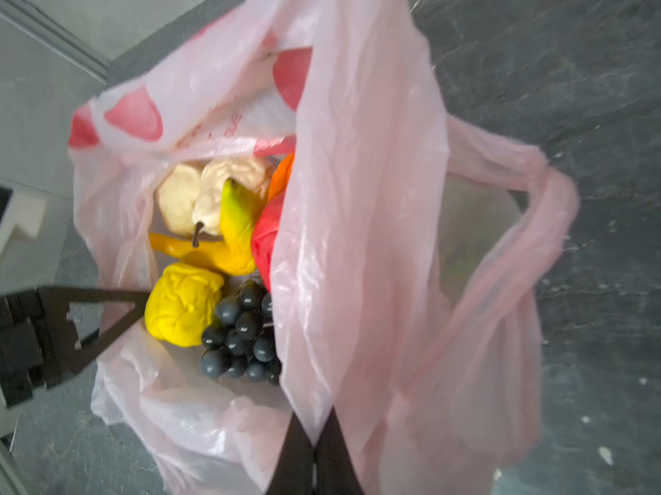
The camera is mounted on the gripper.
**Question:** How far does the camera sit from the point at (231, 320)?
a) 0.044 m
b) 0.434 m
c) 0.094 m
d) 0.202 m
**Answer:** d)

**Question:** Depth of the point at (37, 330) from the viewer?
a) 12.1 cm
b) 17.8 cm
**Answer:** b)

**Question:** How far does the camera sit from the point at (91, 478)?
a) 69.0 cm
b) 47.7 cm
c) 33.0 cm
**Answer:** c)

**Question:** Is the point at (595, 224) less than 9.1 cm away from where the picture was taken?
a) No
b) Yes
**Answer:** a)

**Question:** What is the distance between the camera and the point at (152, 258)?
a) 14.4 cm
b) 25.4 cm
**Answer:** b)

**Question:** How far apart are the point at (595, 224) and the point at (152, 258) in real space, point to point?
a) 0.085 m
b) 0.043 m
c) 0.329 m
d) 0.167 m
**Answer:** c)

